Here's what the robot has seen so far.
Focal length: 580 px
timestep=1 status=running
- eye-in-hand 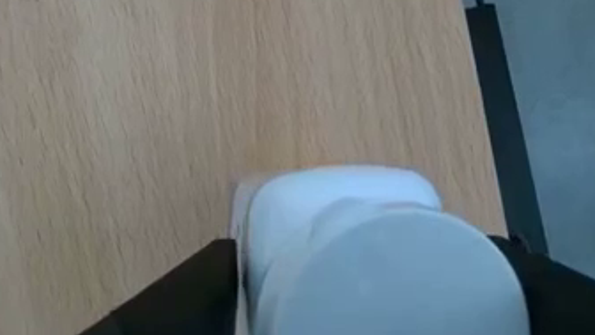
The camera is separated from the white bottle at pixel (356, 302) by 7.7 centimetres.
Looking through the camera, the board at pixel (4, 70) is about 14.4 centimetres away.
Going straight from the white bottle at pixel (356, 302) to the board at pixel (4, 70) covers 11.4 centimetres.
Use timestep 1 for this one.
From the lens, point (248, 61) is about 15.6 centimetres away.
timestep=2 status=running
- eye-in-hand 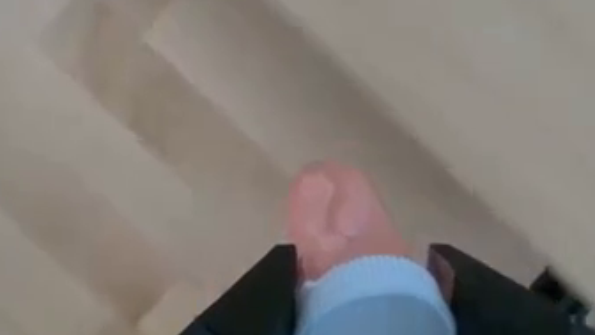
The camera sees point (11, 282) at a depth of 36.3 centimetres.
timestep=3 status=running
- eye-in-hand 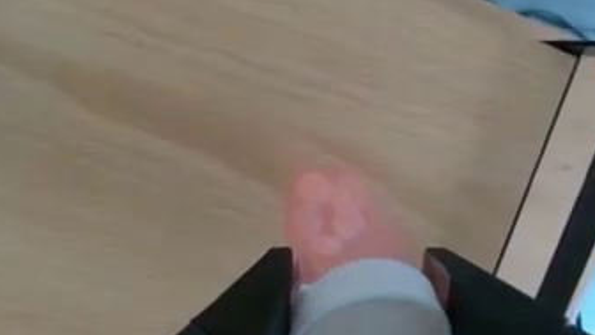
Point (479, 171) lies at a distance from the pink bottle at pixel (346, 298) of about 11.3 centimetres.
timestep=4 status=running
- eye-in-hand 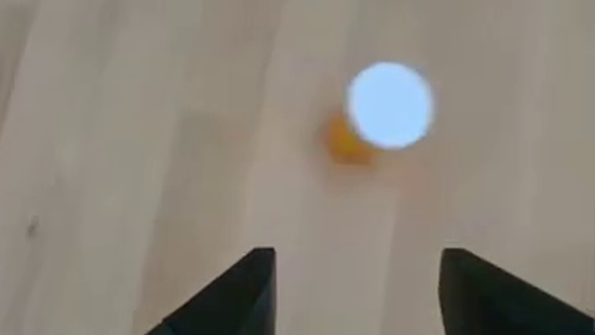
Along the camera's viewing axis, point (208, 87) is 34.7 centimetres out.
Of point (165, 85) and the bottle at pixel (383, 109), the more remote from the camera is point (165, 85).
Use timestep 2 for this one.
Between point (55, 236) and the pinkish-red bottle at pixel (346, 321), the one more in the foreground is the pinkish-red bottle at pixel (346, 321).
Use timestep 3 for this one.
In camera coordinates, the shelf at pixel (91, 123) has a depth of 15.4 centimetres.
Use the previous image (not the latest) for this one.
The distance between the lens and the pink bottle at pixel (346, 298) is 8.1 centimetres.
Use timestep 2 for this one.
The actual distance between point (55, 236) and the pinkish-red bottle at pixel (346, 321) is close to 32.5 centimetres.
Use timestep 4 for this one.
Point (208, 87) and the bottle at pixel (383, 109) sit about 11.4 centimetres from each other.
